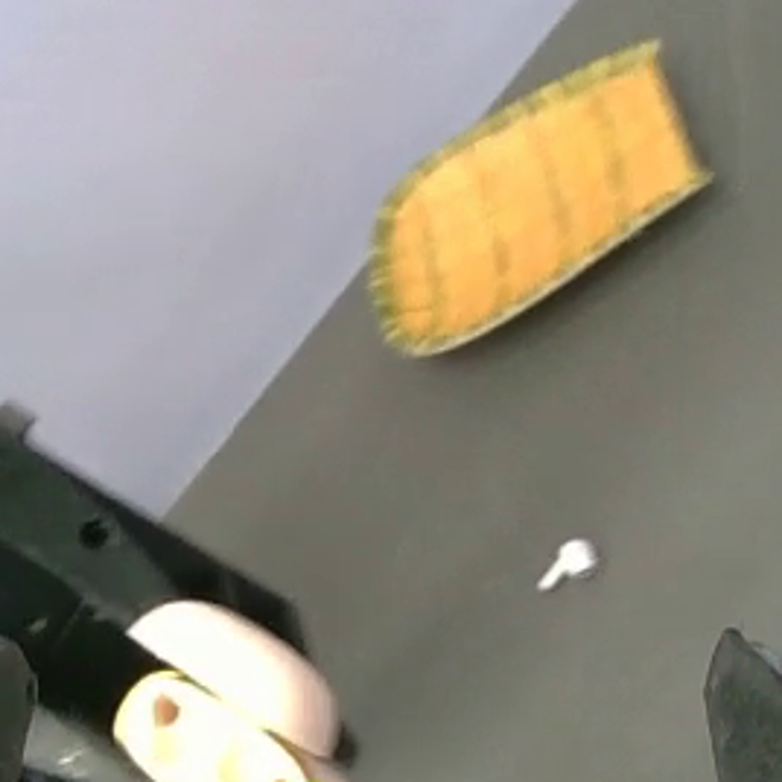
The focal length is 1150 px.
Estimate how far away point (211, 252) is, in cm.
79.3
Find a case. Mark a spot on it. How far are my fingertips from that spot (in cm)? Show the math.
Where the fingertips would meet: pixel (367, 663), depth ≈ 14.9 cm
Case: pixel (538, 202), depth ≈ 70.2 cm
Ahead = object depth − fingertip depth = 70.2 − 14.9 = 55.3 cm
Right of the fingertips ≈ 9.1 cm
Down from the fingertips ≈ -20.8 cm
Straight-line distance = √(ahead² + right² + down²) = √(55.3² + 9.1² + (-20.8)²) = 59.8 cm
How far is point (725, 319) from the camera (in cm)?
59.1
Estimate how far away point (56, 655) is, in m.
0.30
